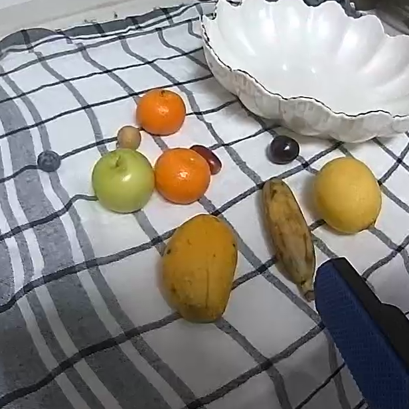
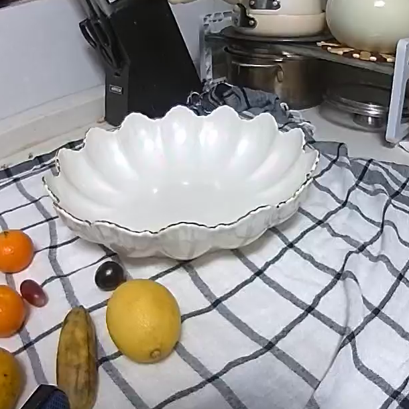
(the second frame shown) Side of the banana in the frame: left.
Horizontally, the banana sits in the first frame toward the right.
